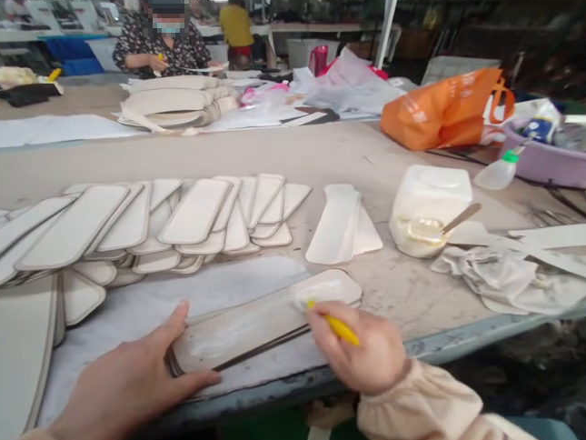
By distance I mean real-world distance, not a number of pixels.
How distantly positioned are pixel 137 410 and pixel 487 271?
0.467m

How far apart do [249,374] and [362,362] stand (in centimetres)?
14.4

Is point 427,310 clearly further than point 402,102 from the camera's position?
No

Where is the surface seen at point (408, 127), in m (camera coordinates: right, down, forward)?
(0.317, -0.335, 0.791)

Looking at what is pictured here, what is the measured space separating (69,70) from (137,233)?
4.689 meters

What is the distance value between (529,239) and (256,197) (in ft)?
1.655

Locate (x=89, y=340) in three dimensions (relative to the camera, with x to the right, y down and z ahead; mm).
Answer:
(-254, 199, 340)

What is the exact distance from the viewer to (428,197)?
1.475 feet

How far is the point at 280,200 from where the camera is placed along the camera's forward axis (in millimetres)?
575

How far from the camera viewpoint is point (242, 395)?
28.9 centimetres

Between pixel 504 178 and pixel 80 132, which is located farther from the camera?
pixel 80 132

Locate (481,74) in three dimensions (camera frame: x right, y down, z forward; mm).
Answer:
(488, -497, 754)

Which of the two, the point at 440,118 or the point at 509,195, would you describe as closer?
the point at 509,195

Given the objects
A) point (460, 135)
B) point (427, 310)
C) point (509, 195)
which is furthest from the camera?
point (460, 135)

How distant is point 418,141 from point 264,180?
471mm

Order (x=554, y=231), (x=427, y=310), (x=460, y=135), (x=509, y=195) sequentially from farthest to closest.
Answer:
(x=460, y=135)
(x=509, y=195)
(x=554, y=231)
(x=427, y=310)

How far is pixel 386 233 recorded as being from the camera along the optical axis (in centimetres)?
51.8

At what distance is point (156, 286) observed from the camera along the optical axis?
0.410 metres

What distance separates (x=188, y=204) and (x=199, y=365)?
0.334 meters

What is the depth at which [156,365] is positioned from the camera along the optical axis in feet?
0.850

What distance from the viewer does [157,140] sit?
864 mm

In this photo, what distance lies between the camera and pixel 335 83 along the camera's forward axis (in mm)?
1238

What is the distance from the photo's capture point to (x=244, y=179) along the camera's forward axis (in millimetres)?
640
